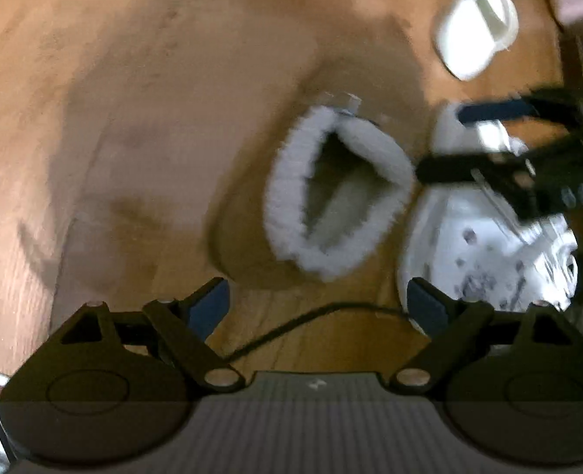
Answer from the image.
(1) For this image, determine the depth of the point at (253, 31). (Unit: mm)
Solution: 232mm.
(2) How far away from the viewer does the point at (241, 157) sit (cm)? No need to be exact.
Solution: 24cm.
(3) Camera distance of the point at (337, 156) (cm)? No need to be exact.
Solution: 26cm.
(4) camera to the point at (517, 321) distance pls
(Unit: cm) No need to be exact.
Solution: 8cm.
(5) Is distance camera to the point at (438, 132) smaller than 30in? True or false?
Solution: True.
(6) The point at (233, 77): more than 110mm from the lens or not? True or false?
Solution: True.
